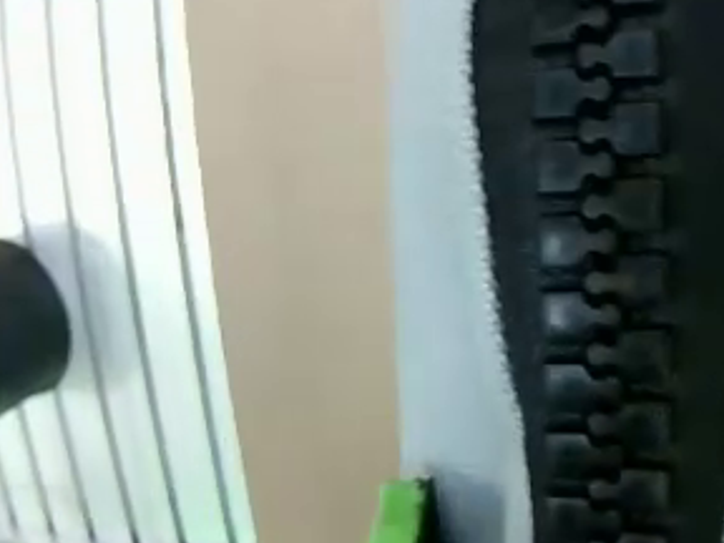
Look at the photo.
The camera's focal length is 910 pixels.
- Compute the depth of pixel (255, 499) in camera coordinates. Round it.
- It's about 23 centimeters away.
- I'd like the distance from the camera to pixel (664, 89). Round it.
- Pixel (664, 89) sits about 8 centimeters away.
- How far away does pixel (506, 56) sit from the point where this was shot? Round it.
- I'd estimate 9 centimeters.
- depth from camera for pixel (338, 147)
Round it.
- Its depth is about 19 centimeters.
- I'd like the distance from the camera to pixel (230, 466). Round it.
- Around 41 centimeters.
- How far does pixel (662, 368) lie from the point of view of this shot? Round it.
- Approximately 9 centimeters.
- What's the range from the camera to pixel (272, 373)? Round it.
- It's 22 centimeters away.
